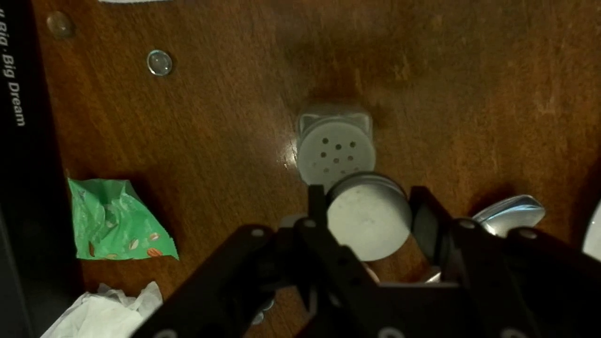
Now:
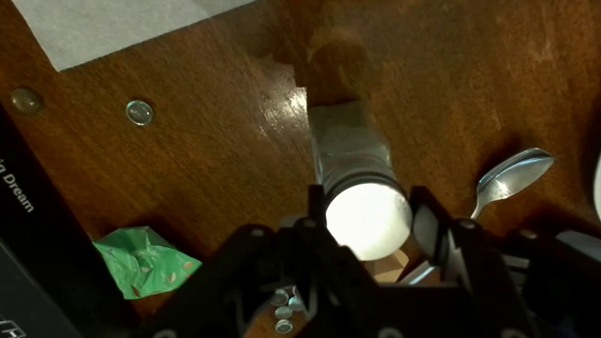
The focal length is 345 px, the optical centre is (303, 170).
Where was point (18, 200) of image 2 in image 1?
[13, 110]
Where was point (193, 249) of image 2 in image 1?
[165, 223]
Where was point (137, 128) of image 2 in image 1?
[152, 79]
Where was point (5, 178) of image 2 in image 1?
[10, 85]
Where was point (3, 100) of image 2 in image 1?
[37, 18]
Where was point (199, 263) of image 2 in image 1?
[167, 238]
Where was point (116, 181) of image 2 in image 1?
[113, 127]
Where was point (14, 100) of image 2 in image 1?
[48, 20]
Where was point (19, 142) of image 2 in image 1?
[37, 61]
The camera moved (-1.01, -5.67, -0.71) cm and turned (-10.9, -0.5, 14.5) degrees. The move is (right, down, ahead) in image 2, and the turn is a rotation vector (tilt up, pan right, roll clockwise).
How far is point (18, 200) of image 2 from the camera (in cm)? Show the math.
Same point in image 1: (13, 110)
Lens distortion: small
Without the rotation = (13, 110) rotated by (10.9, 0.5, -14.5) degrees = (-5, 119)
Parallax in y = 119 - 200 = -81 px
Pixels from centre = 119 - 170 = -51 px
Depth = (focal length * move down - pixels from centre * move ahead) / parallax = (345 * (-5.67) - (-51) * (-0.71)) / (-81) = (-1956.15 - 36.21) / (-81) = -1992.36 / (-81) = 24.6 cm
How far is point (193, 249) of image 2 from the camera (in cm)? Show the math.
Same point in image 1: (165, 223)
Lens distortion: small
Without the rotation = (165, 223) rotated by (10.9, 0.5, -14.5) degrees = (180, 189)
Parallax in y = 189 - 249 = -60 px
Pixels from centre = 189 - 170 = 19 px
Depth = (focal length * move down - pixels from centre * move ahead) / parallax = (345 * (-5.67) - 19 * (-0.71)) / (-60) = (-1956.15 - (-13.49)) / (-60) = -1942.66 / (-60) = 32.4 cm
